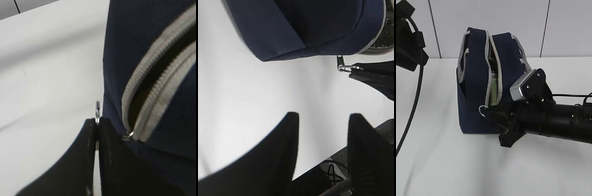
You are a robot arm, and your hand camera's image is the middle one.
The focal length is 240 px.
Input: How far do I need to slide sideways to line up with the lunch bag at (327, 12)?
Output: 1 mm to the right.
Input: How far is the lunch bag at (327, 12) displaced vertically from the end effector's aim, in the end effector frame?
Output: 52 mm up.
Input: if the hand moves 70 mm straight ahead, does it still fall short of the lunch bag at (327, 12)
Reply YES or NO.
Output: YES.
